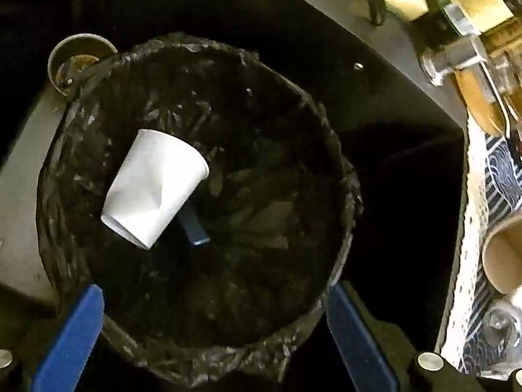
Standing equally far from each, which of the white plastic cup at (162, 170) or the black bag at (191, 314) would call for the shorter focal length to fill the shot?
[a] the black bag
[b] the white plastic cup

a

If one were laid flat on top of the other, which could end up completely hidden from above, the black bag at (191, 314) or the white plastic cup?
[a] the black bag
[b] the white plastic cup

b

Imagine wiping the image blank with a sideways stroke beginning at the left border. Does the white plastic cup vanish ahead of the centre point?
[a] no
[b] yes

b

